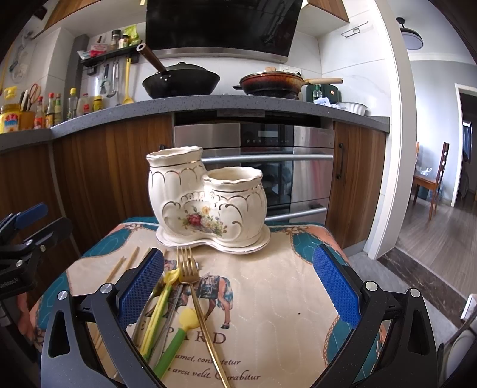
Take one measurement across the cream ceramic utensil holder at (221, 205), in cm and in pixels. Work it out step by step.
Real size ≈ 16.2 cm
Edges: (148, 192), (266, 200)
Apparent size = √((266 - 148)² + (200 - 192)²) = 118 px
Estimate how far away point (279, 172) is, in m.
0.619
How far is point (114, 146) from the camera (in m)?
0.446
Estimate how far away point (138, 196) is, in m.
0.514
